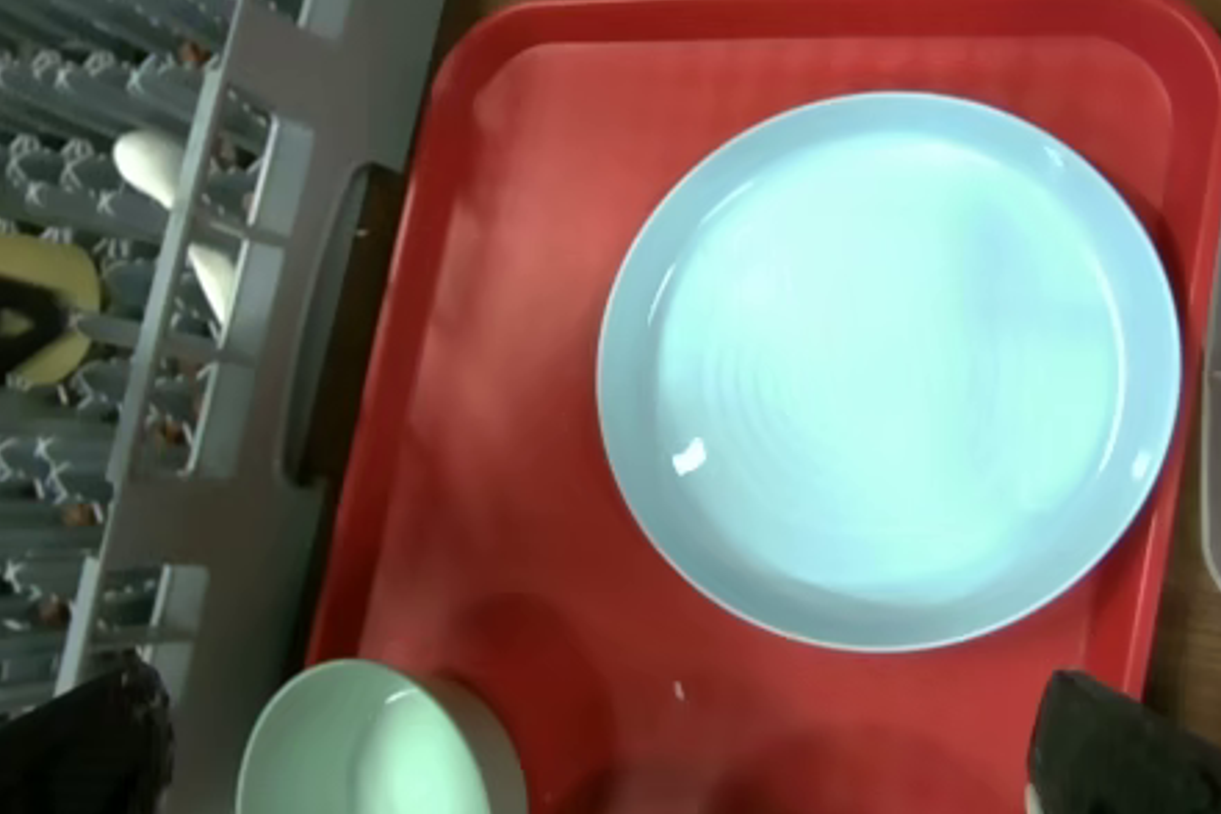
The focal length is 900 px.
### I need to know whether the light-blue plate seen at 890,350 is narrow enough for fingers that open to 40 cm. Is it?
Yes

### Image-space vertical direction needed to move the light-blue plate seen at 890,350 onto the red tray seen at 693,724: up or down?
Down

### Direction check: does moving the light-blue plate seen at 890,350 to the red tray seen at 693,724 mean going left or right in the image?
Left

